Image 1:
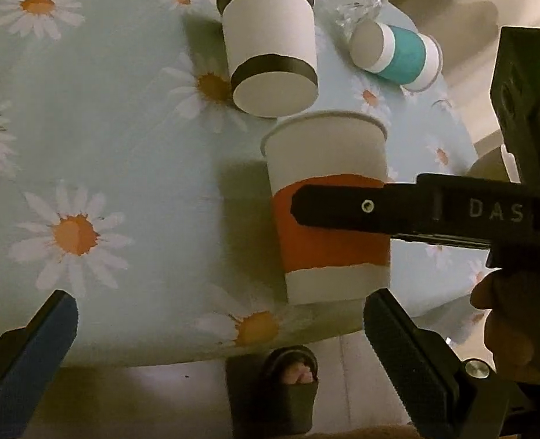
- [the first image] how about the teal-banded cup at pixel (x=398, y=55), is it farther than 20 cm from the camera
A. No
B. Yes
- B
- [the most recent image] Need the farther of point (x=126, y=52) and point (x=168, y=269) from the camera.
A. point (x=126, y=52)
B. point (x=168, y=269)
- A
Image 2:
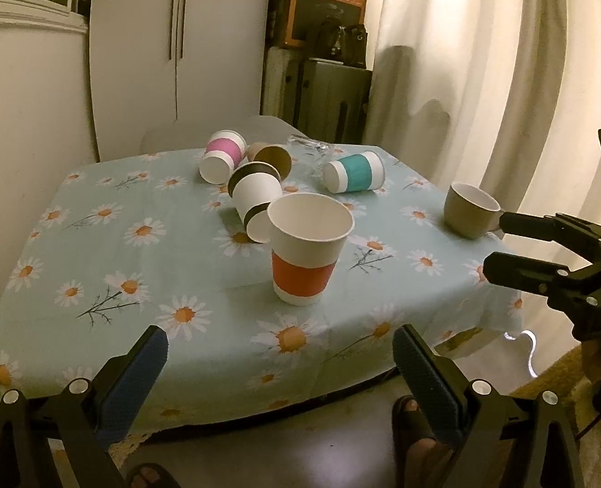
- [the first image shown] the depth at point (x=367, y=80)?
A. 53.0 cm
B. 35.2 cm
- B
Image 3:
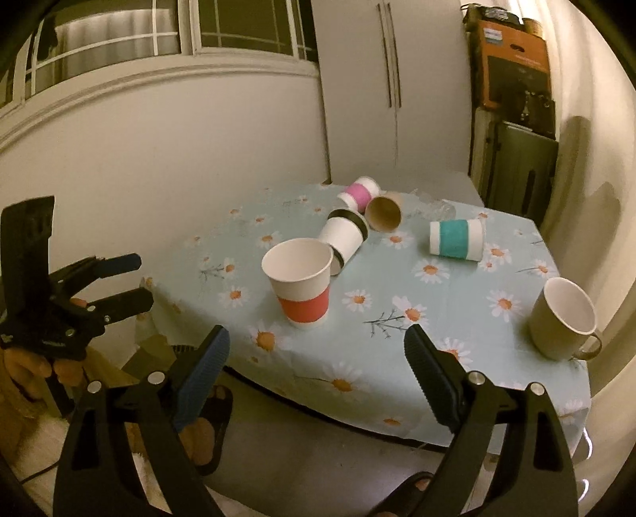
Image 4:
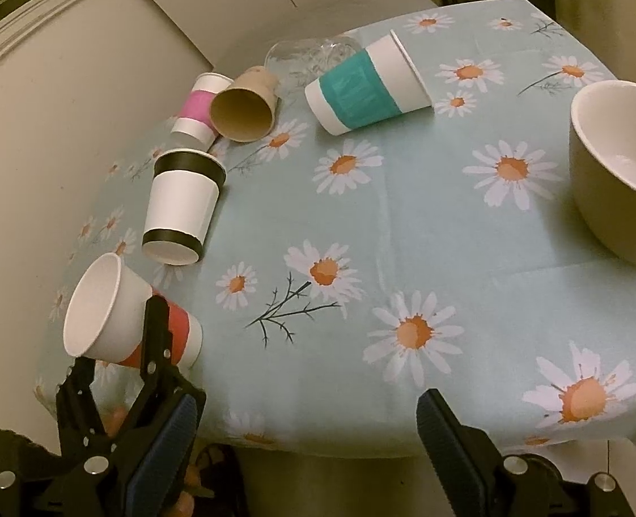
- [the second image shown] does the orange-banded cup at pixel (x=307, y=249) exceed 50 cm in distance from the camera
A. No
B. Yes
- A
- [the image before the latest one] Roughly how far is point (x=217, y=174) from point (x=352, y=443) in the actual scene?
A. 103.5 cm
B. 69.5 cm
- A
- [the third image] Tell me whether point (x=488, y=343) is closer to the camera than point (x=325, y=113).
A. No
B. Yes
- B
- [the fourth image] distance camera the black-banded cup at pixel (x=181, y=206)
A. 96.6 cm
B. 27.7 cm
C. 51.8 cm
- B
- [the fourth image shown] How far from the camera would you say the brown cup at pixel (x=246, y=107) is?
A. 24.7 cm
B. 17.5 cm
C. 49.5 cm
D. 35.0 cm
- D
